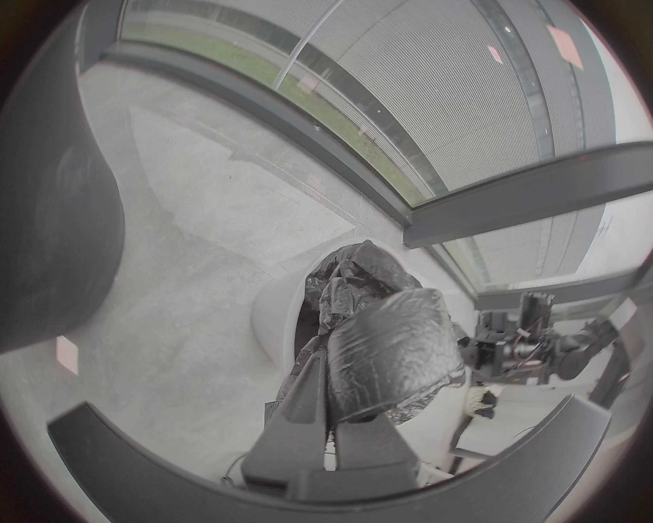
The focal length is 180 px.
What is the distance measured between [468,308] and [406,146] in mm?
1468

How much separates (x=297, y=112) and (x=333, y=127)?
0.113 meters

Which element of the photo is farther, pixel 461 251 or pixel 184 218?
pixel 461 251

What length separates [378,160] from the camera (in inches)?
20.47

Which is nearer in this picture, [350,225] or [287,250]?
[287,250]

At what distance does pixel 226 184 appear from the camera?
0.340m

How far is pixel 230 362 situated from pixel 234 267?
0.192 metres

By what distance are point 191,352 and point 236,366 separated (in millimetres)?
91

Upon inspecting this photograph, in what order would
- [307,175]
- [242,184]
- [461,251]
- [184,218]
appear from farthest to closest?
[461,251]
[307,175]
[242,184]
[184,218]

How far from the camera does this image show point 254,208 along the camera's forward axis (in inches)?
14.73

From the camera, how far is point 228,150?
13.63 inches

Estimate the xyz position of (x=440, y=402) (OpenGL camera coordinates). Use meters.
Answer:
(0.721, -0.888, -0.810)

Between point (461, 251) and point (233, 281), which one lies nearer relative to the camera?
point (233, 281)

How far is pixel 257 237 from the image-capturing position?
371 mm

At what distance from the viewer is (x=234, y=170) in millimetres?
353

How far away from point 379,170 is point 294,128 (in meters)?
0.312

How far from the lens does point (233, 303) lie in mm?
318

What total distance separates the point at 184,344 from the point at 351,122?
25.90 inches

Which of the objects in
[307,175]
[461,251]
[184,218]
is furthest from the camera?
[461,251]

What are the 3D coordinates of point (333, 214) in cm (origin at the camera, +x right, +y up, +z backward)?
(2.0, 14.1, -51.7)

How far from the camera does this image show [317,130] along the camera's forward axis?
45.0 cm

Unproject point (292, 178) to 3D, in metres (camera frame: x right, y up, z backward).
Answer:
(-0.092, 0.227, -0.448)

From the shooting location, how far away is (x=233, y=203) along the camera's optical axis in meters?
0.347
